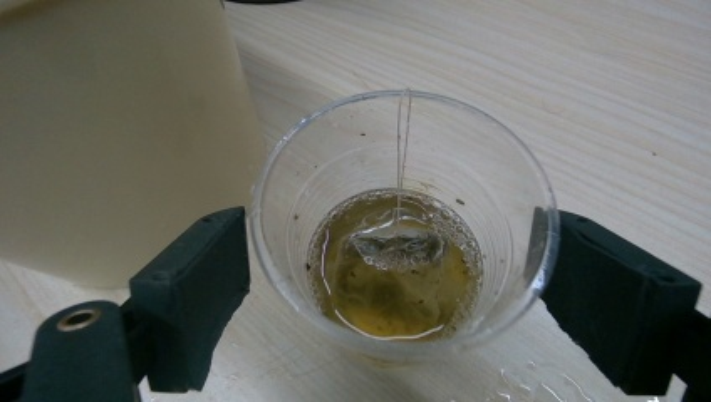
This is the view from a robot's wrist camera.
In this image, the depth of pixel x=49, y=124 is roughly 10.2 centimetres.
Measured from the camera, pixel x=232, y=186 is 17.1 centimetres away.
The distance separating pixel x=540, y=367 and pixel x=49, y=124 is roughly 19.0 centimetres.
Pixel x=540, y=367 sits 14.8 centimetres from the camera.
In the comparison between pixel x=525, y=37 and pixel x=336, y=367, the closer to the camera is pixel x=336, y=367.
